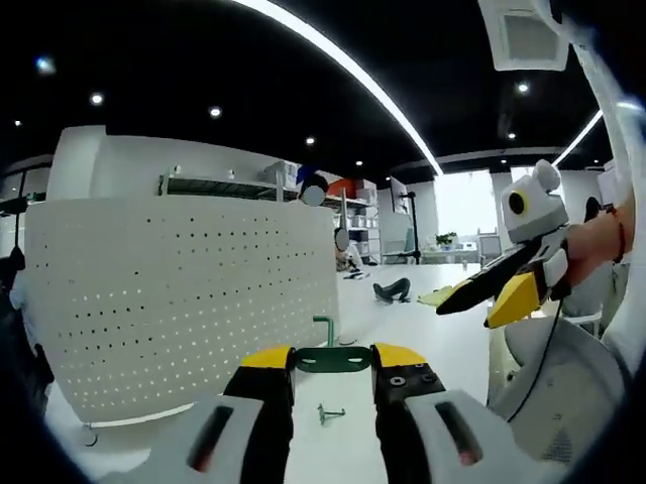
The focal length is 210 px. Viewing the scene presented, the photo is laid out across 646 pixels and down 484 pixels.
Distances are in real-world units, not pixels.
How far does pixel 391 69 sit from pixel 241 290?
2.79 m

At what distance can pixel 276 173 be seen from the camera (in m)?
2.96

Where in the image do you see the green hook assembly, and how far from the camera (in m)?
(333,358), 0.104 m

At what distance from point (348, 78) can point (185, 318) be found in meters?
2.86

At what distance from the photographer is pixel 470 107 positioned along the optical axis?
2.27 metres

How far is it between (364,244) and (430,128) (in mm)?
2821

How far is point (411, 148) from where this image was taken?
4.11 m

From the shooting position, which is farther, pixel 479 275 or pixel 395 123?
pixel 395 123

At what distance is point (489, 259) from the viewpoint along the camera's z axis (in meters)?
2.82

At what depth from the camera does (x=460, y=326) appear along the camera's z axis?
519 millimetres

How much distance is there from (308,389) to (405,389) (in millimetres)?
373

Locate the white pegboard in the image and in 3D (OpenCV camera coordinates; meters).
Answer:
[182, 292], at (-0.235, 0.074, 0.279)

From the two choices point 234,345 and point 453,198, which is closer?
point 234,345

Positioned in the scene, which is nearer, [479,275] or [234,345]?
[479,275]

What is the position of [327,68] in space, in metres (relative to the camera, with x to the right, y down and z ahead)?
(-0.009, -2.073, 1.830)

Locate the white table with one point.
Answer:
(424, 328)

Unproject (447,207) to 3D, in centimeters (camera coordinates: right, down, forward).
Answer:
(311.2, -103.1, 488.1)

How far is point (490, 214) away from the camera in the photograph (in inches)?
164.06

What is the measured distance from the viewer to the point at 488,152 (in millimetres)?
3411

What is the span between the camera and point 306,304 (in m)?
0.49
